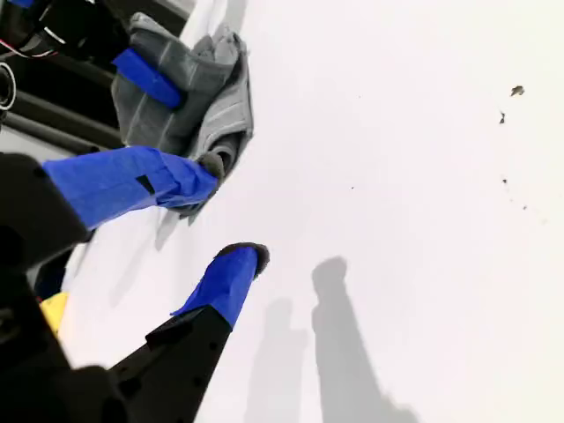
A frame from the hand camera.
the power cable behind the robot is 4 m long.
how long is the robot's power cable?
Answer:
4 m
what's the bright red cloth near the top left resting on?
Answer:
the cloth is grey, not red; it's on a white surface
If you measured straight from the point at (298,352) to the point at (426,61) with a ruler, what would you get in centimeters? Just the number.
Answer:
12.7
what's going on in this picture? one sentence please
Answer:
robot grippers with blue fingers are over a white surface, with a crumpled grey cloth at the upper left and a few dark specks on the right.
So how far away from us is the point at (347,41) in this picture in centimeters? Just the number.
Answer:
21.1
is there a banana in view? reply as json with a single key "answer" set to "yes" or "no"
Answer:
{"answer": "no"}
